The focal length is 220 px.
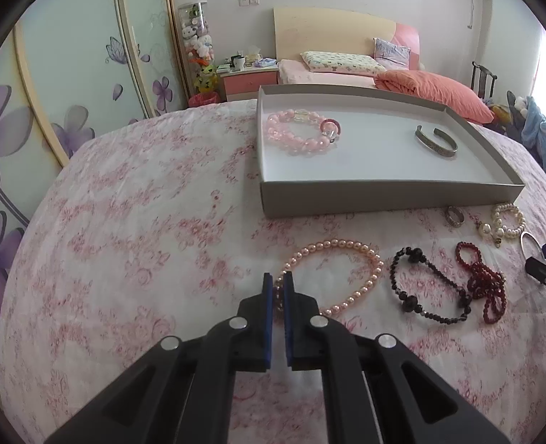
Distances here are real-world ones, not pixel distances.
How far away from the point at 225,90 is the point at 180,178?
1.75 metres

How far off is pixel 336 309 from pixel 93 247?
20.4 cm

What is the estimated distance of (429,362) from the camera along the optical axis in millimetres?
87

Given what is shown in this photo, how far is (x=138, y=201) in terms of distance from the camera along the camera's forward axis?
182 mm

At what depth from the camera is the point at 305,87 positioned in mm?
262

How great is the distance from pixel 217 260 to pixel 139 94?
1.44 meters

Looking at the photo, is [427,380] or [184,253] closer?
[427,380]

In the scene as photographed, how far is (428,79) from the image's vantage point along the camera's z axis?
0.81 m

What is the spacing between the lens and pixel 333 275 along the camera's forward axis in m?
0.13

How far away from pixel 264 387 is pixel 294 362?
0.163 ft

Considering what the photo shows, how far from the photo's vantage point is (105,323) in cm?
11.0

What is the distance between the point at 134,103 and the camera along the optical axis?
3.254 feet

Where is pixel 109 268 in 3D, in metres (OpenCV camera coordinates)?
(-0.130, 0.036, 0.138)

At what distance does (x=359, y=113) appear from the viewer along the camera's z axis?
0.26 meters

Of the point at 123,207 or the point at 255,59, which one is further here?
the point at 255,59

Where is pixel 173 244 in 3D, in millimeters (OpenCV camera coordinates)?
(-73, 16, 150)

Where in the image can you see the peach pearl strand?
[350,275]

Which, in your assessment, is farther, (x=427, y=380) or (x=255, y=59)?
(x=255, y=59)
